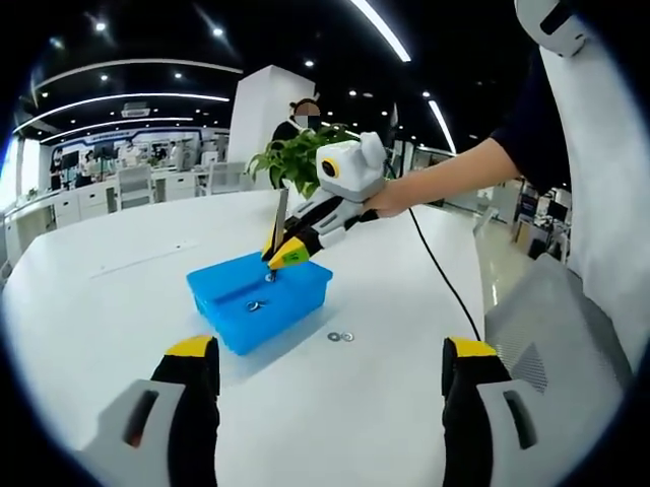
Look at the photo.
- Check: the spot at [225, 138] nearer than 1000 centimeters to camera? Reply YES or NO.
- YES
